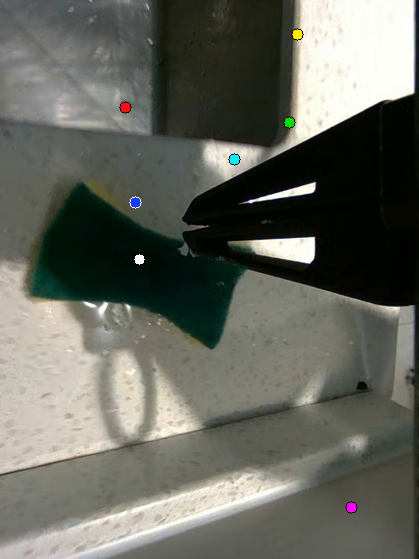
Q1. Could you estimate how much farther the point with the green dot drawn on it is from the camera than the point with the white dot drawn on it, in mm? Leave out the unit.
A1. 48

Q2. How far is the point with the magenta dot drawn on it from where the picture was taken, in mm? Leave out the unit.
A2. 186

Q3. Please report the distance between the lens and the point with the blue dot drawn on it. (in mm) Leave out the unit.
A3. 192

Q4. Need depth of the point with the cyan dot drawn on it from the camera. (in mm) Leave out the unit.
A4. 210

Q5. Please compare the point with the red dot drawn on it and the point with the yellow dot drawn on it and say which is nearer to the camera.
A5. point with the yellow dot drawn on it

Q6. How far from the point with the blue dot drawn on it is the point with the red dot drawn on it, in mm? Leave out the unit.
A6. 233

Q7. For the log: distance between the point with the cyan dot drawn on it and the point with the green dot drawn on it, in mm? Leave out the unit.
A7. 42

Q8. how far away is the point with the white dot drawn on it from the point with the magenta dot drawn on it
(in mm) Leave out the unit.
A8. 156

